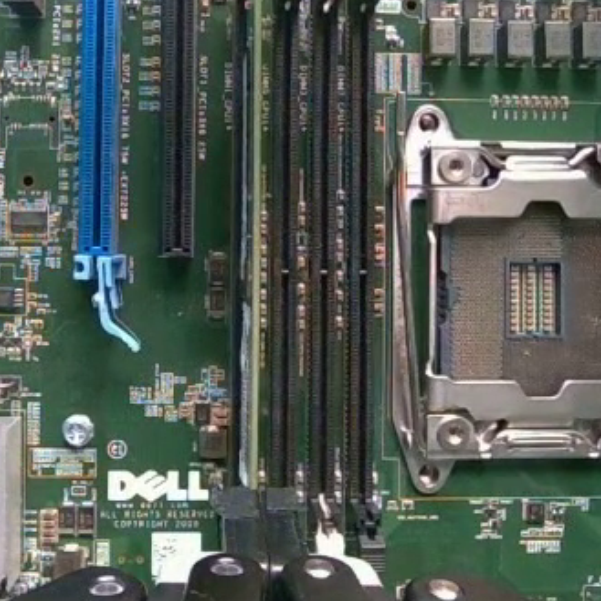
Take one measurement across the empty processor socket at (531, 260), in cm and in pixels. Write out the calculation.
True span ≈ 8.4 cm
Edge pixels: (531, 144), (533, 458)
Span in the image = √((533 - 531)² + (458 - 144)²) = 314 px
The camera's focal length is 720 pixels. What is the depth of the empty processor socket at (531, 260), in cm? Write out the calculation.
Distance = focal length × true span / span in the image = 720 × 8.4 / 314 = 19.3 cm
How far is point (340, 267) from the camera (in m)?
0.192
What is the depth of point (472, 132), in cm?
19.6
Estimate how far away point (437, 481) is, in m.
0.191
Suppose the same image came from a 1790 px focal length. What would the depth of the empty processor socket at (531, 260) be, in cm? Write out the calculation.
Distance = focal length × true span / span in the image = 1790 × 8.4 / 314 = 47.9 cm
